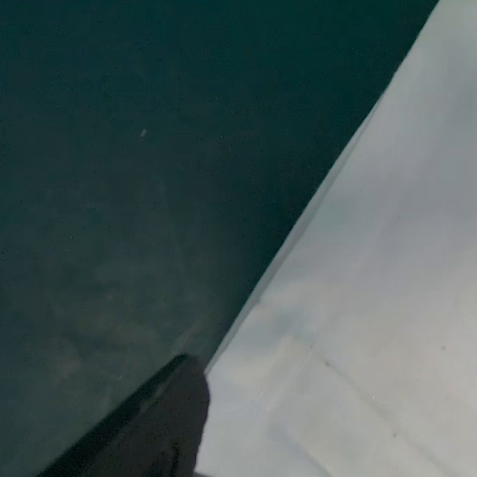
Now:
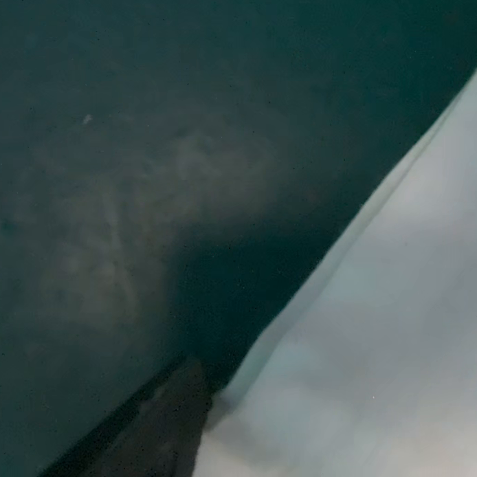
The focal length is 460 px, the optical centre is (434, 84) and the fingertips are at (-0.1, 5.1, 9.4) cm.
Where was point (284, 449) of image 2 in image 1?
[287, 330]
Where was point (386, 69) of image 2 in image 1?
[335, 81]
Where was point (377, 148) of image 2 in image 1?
[335, 131]
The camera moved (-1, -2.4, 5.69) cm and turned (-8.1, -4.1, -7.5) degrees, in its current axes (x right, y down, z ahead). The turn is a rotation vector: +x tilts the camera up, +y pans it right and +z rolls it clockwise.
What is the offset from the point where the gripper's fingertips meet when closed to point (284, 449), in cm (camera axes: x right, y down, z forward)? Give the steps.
In image 1: (287, 330)
Lens distortion: small
With the camera's turn undone = (287, 330) rotated by (8.1, 4.1, 7.5) degrees = (306, 231)
Disparity in y = 231 - 449 = -218 px
Pixels from centre = 231 - 84 = 147 px
Depth = (focal length * move down - pixels from centre * move ahead) / disparity = (460 * (-2.4) - 147 * 5.69) / (-218) = (-1104 - 836.43) / (-218) = -1940.43 / (-218) = 8.9 cm
Right of the camera: about -2.9 cm
Down from the camera: about 6.6 cm
From the fingertips = (right, down, depth) - fingertips = (-2.9, 6.6, 8.9) - (-0.1, 5.1, 9.4) = (-2.8, 1.5, -0.5) cm
Is that point where the fingertips would close? maybe
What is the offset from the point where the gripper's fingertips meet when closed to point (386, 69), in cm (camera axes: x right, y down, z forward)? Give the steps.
In image 1: (335, 81)
Lens distortion: small
With the camera's turn undone = (335, 81) rotated by (8.1, 4.1, 7.5) degrees = (373, 5)
Disparity in y = 5 - 69 = -64 px
Pixels from centre = 5 - 84 = -79 px
Depth = (focal length * move down - pixels from centre * move ahead) / disparity = (460 * (-2.4) - (-79) * 5.69) / (-64) = (-1104 - (-449.51)) / (-64) = -654.49 / (-64) = 10.2 cm
Right of the camera = (x - centre x) * depth / focal length = (386 - 434) * 10.2 / 460 = -1.1 cm
Down from the camera = (y - centre y) * depth / focal length = (69 - 84) * 10.2 / 460 = -0.3 cm
From the fingertips = (right, down, depth) - fingertips = (-1.1, -0.3, 10.2) - (-0.1, 5.1, 9.4) = (-1.0, -5.4, 0.8) cm
Is that point where the fingertips would close? no
